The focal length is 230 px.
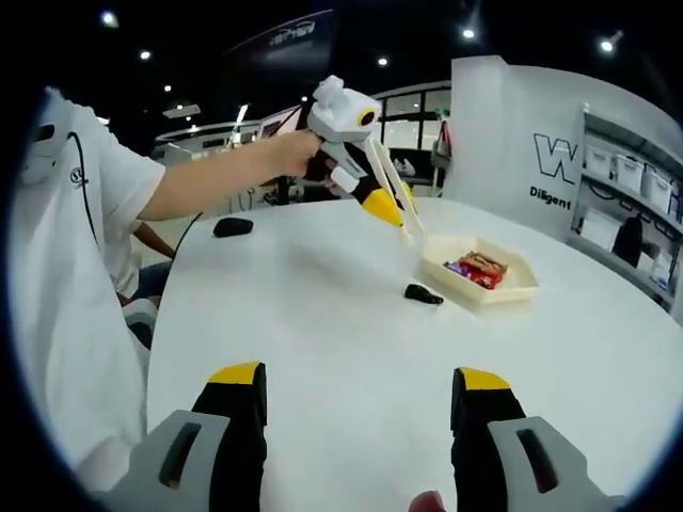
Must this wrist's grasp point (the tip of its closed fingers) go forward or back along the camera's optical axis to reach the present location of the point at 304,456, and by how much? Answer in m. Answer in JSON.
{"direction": "back", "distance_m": 0.023}

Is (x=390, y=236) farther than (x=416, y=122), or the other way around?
(x=416, y=122)

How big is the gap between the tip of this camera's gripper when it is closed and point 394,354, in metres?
0.075

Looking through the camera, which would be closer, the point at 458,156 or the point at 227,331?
the point at 227,331

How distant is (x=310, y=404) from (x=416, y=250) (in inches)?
13.57

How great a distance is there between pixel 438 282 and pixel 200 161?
0.399m

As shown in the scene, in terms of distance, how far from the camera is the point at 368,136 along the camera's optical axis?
26.4 cm

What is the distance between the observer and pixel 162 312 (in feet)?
0.682

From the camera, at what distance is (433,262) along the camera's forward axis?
303 millimetres

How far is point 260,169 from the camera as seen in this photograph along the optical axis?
0.893 feet

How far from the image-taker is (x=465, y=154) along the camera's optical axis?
7.267 feet

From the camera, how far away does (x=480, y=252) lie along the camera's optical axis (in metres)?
0.398

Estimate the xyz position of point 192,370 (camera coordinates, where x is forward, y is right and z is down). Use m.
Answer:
(0.148, -0.144, 0.094)

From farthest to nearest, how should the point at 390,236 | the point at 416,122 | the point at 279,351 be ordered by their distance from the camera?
1. the point at 416,122
2. the point at 390,236
3. the point at 279,351

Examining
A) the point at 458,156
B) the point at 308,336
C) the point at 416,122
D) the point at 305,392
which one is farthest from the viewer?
the point at 416,122

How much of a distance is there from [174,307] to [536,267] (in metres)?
0.670

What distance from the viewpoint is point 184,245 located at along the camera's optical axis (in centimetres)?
39.7

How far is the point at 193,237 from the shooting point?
0.443 metres

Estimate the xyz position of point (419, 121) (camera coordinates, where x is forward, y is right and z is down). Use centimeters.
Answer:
(326.4, 116.1, -254.7)

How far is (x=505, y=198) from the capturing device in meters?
2.046

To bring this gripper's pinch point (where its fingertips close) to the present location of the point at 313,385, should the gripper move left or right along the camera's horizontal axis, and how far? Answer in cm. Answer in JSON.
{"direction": "left", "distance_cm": 4.3}

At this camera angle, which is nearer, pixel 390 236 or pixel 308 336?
pixel 308 336

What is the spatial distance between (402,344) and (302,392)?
104 millimetres

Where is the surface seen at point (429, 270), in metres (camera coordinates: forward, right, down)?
(0.317, 0.110, 0.007)

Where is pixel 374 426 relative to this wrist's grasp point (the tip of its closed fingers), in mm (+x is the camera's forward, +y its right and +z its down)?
(1, 3, 57)

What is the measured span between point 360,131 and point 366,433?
0.985ft

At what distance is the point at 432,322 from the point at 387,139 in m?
4.512
